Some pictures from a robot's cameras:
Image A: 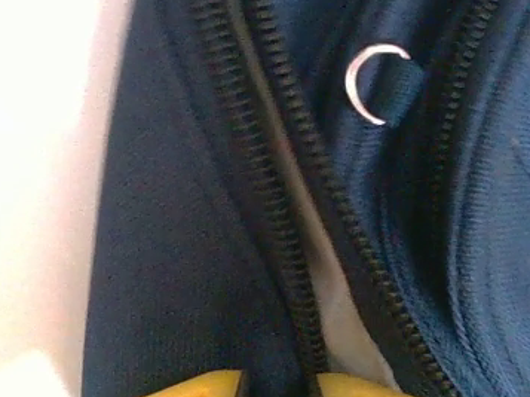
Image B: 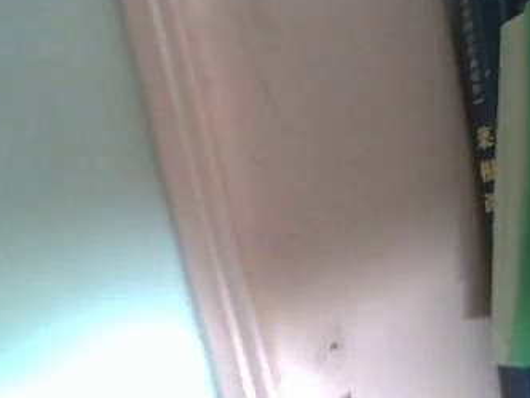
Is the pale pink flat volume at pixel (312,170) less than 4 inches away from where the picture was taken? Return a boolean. false
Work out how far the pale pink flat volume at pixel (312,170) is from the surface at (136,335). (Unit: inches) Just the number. 2.2
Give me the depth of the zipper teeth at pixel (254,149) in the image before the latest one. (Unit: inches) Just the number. 3.7
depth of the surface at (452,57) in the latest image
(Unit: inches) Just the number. 6.7
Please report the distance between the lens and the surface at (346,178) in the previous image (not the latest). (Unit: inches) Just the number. 4.3
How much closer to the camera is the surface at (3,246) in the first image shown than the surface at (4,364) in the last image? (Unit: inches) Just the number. 1.3
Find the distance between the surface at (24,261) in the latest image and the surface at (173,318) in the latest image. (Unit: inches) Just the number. 1.4
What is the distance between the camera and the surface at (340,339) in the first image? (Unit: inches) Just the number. 3.9
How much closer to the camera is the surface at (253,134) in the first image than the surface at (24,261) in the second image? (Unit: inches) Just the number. 1.8
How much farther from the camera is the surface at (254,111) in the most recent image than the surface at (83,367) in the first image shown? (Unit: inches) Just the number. 1.2
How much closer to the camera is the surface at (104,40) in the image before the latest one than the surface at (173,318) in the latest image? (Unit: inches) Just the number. 1.7
